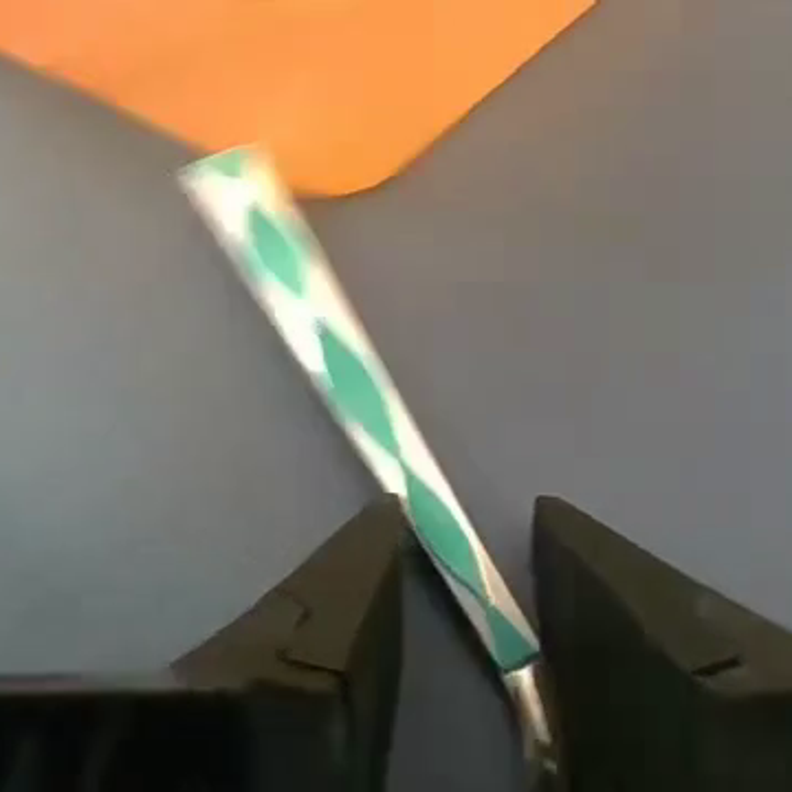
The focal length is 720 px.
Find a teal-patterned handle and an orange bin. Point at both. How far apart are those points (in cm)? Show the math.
Teal-patterned handle: pixel (273, 245), depth ≈ 11.6 cm
Orange bin: pixel (337, 80), depth ≈ 15.6 cm
Gap across the image ≈ 4.6 cm
Depth gap = 15.6 - 11.6 = 4.0 cm
Total distance = sqrt(gap across the image^2 + depth gap^2) = sqrt(4.6^2 + 4.0^2) = 6.1 cm
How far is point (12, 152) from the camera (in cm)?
15.2
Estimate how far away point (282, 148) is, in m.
0.15
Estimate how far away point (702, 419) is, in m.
0.11
